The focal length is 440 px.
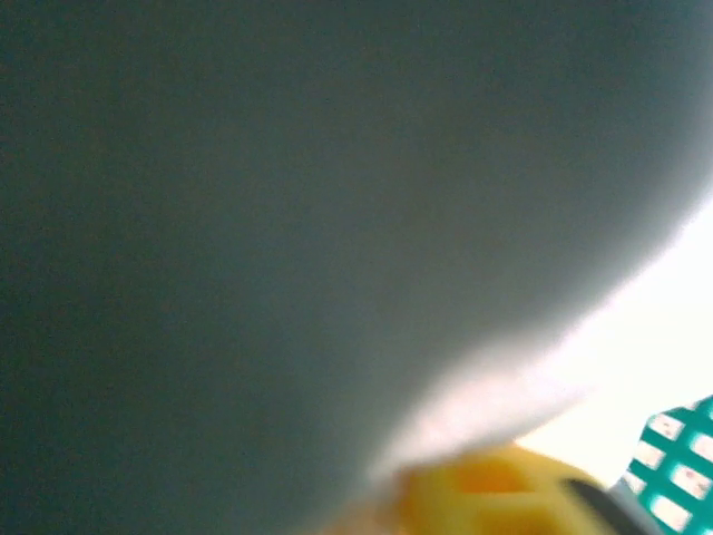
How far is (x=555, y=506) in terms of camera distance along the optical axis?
0.06m

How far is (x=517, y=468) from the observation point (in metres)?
0.07

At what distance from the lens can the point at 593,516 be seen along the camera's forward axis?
54 millimetres

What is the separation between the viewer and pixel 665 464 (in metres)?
0.17

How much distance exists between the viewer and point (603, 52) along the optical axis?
85mm

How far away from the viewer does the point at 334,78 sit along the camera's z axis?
0.260 feet

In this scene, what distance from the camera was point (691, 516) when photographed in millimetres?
161

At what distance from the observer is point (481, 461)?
7.0 centimetres

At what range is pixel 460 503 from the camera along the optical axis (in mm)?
57
